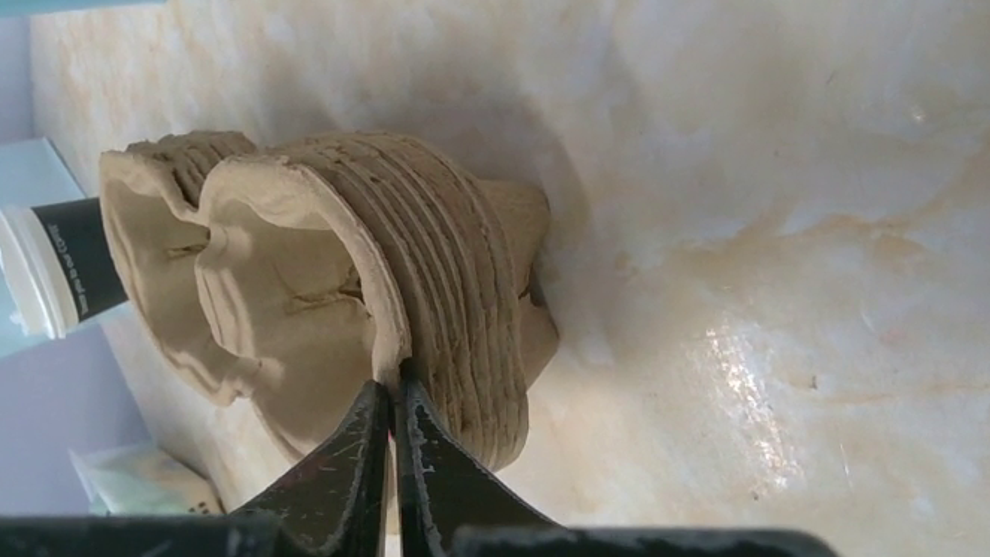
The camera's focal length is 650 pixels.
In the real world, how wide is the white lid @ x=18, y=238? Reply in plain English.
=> Just about 3.5 cm.
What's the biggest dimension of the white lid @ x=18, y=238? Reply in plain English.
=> Maybe 8.5 cm.
